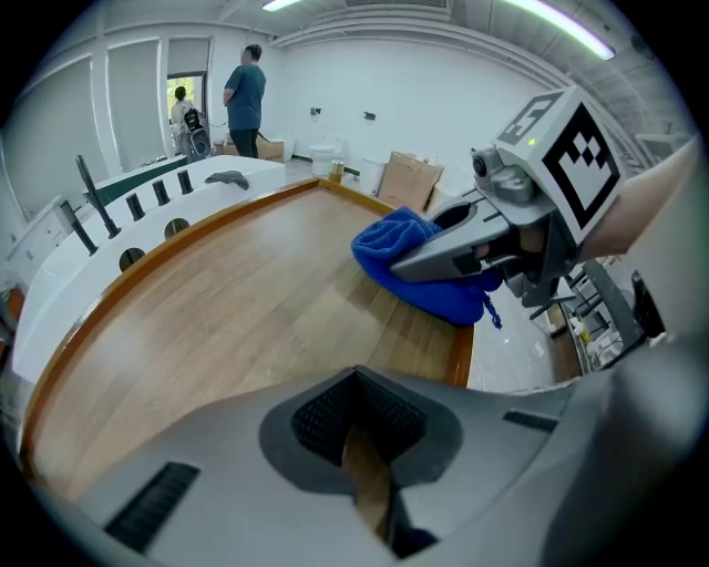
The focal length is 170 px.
pixel x=308, y=137 depth value: 2723 millimetres.
nearer item, pixel x=256, y=322 vs pixel x=386, y=193: Pixel x=256, y=322.
which nearer pixel x=202, y=309 or pixel x=298, y=247: Pixel x=202, y=309.
lens-to-pixel x=478, y=317 distance: 136 millimetres.
pixel x=224, y=246 ↔ pixel x=308, y=137 distance: 4016 millimetres.
lens-to-pixel x=224, y=246 distance: 149 millimetres.
